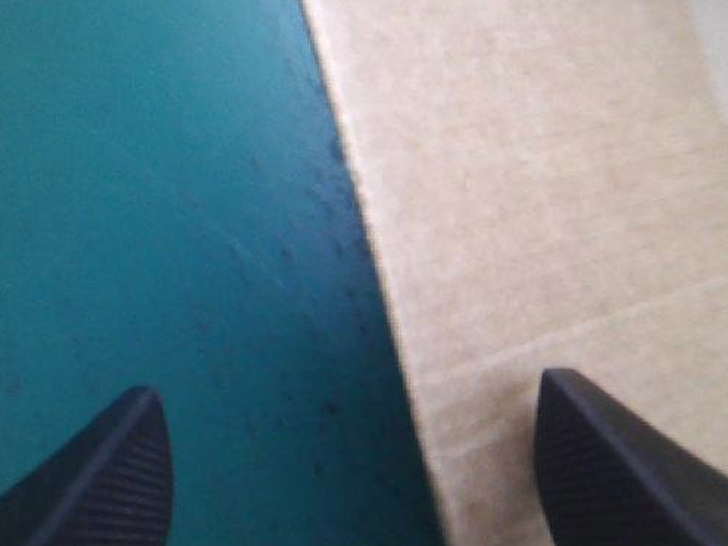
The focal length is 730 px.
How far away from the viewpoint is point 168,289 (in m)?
0.25

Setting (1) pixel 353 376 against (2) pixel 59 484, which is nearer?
(2) pixel 59 484

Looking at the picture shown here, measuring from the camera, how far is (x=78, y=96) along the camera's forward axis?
0.25 m

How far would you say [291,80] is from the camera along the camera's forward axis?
0.24 metres

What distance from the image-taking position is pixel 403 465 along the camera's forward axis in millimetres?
240

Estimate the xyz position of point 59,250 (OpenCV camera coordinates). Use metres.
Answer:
(-0.107, -0.008, 0.254)

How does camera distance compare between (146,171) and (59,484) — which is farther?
(146,171)

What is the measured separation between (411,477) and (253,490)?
0.173 feet

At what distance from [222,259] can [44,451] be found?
0.306ft

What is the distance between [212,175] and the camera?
24.5 cm

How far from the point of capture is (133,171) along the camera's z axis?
24.9 cm

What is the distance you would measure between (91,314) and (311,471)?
0.09 meters

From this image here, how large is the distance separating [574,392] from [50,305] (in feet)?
0.67

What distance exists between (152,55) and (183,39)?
0.01 m

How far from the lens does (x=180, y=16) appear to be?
0.805 feet

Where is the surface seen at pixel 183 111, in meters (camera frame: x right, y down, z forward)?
(-0.062, -0.056, 0.246)

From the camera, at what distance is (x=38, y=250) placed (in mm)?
255

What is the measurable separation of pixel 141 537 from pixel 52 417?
0.17m

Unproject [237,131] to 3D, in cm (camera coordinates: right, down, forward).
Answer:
(-4.3, -4.8, 24.4)

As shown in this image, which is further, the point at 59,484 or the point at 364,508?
the point at 364,508

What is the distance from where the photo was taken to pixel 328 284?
9.53 inches
